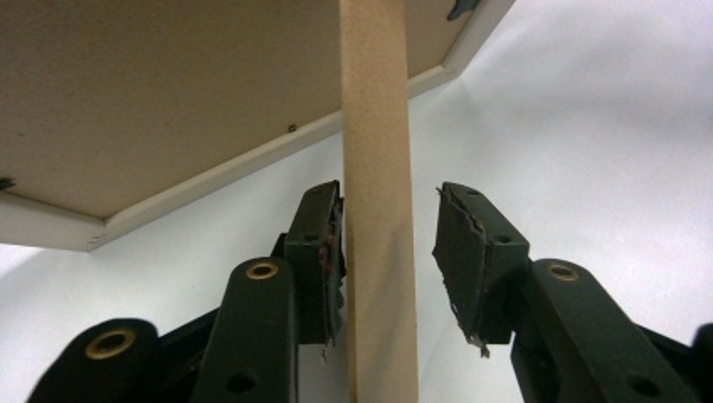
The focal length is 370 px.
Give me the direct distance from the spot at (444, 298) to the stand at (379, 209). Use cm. 10.4 cm
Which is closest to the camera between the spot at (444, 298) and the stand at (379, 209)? the stand at (379, 209)
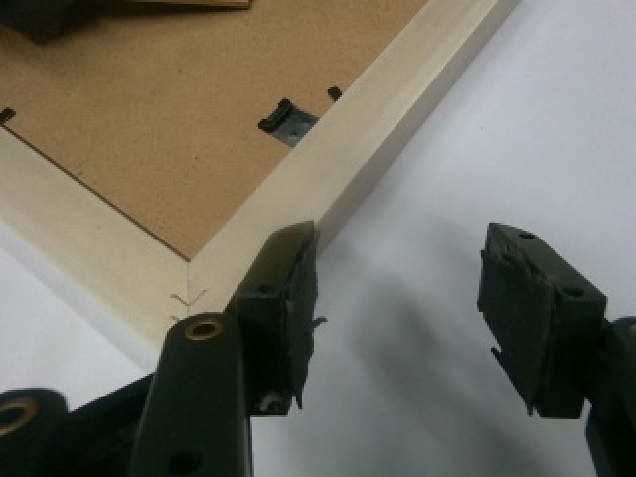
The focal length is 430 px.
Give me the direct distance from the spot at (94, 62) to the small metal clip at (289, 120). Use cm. 8.8 cm
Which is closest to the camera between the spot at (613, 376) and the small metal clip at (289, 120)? the spot at (613, 376)
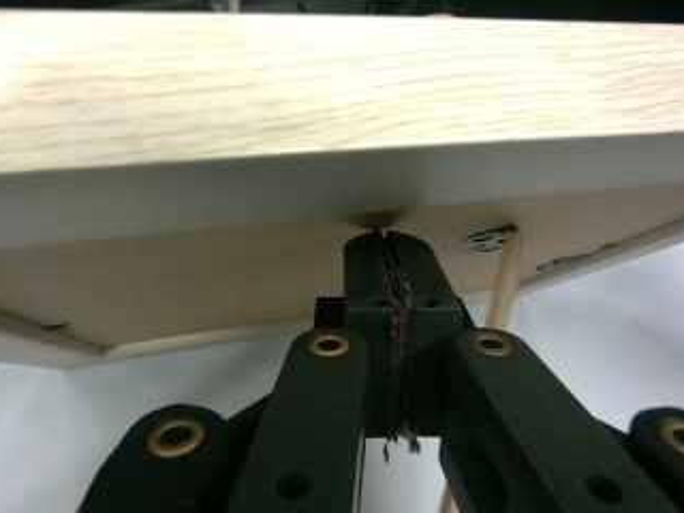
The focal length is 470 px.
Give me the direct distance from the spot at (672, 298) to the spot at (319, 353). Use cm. 31.3 cm
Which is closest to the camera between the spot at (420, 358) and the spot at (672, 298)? the spot at (420, 358)
